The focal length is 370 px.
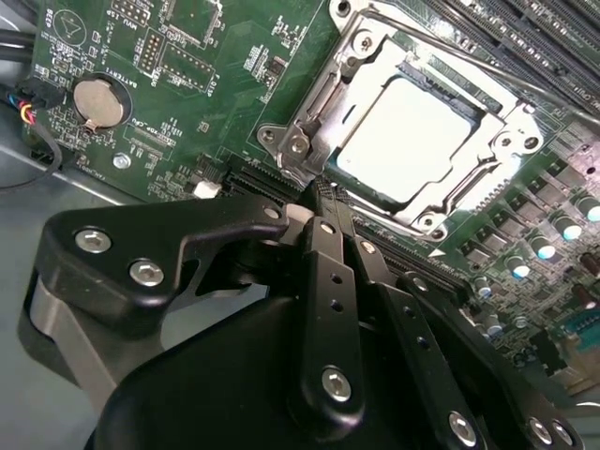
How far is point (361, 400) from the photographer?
0.205 ft

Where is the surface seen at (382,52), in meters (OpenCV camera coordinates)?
(0.030, -0.061, 0.131)

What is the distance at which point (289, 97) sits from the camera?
0.149 meters

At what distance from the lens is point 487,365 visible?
0.091 metres

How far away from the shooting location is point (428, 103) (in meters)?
0.139

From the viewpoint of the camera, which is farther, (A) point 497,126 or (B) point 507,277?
(B) point 507,277

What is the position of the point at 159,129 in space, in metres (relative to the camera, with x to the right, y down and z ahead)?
(-0.060, -0.040, 0.160)

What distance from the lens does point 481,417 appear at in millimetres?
86

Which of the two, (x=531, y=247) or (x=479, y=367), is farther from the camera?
(x=531, y=247)

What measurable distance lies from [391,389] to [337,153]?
101mm

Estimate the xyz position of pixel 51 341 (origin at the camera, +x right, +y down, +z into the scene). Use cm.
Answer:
(-5.0, 2.4, 7.5)

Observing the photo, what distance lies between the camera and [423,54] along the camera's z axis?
0.440 ft

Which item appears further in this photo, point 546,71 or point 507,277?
point 507,277

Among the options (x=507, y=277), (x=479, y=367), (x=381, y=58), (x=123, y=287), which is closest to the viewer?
(x=123, y=287)

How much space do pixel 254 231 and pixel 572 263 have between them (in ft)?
0.571

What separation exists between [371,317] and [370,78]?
87mm

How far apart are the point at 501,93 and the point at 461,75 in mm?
18

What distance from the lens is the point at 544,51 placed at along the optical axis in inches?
5.17

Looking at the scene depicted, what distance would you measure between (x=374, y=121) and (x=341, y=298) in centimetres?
8.4

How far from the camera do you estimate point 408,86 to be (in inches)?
5.35

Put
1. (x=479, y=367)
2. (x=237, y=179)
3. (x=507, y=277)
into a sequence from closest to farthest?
(x=479, y=367) < (x=237, y=179) < (x=507, y=277)

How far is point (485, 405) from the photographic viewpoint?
87mm

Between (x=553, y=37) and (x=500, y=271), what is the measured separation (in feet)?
0.366
